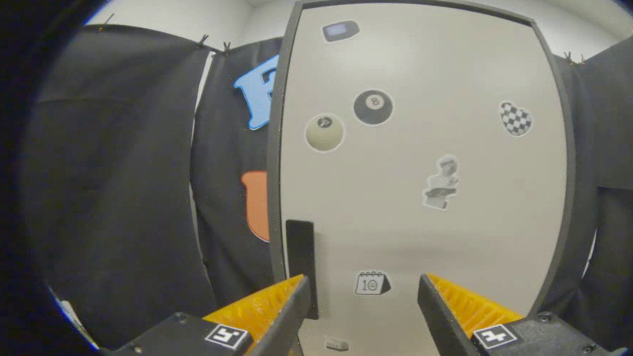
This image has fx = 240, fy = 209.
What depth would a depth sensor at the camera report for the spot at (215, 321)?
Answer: Somewhere near 7.9 cm.
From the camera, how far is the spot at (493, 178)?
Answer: It's about 19.8 cm away.
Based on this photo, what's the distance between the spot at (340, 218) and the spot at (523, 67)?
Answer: Roughly 31.8 cm.
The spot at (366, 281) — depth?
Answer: 25.0 cm.
